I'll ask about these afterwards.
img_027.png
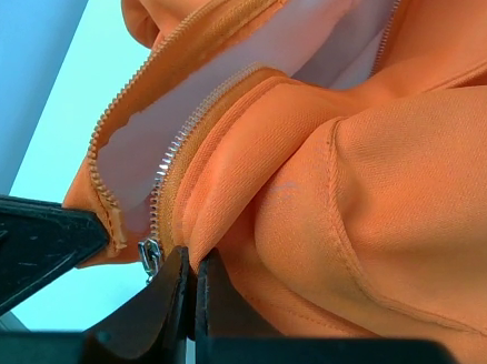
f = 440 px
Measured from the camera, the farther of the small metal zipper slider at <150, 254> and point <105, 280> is point <105, 280>.
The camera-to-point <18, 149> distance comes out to 26.3 inches.
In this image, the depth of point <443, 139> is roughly 5.8 inches.
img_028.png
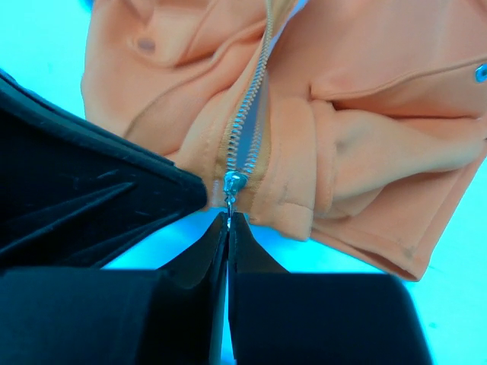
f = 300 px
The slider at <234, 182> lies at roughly 5.4 inches from the camera.
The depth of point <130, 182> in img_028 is 4.4 inches.
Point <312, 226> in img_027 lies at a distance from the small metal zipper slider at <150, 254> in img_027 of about 2.3 inches.
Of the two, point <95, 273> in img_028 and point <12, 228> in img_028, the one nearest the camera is point <95, 273> in img_028.
